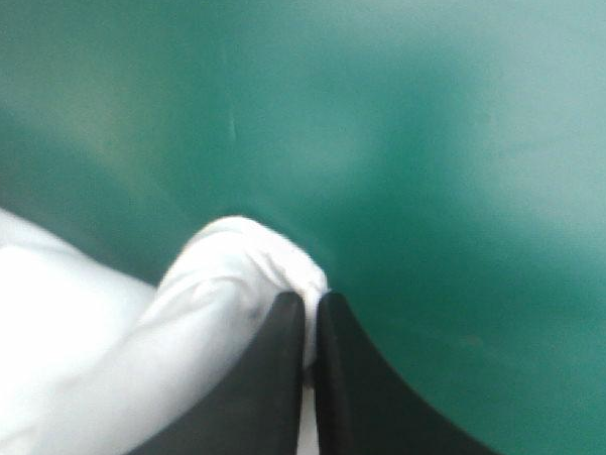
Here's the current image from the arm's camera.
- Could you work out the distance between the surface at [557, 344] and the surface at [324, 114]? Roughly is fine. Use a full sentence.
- From the surface at [557, 344] to the surface at [324, 114] it is 3 inches.
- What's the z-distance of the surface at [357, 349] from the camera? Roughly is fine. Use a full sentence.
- The z-distance from the camera to the surface at [357, 349] is 4 inches.
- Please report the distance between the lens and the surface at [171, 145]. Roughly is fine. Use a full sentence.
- The range from the camera to the surface at [171, 145] is 5 inches.
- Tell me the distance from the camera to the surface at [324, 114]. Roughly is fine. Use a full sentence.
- The scene depth at the surface at [324, 114] is 4 inches.
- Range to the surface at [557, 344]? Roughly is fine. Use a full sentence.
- The surface at [557, 344] is at a depth of 5 inches.
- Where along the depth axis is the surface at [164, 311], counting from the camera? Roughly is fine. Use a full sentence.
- The scene depth at the surface at [164, 311] is 5 inches.
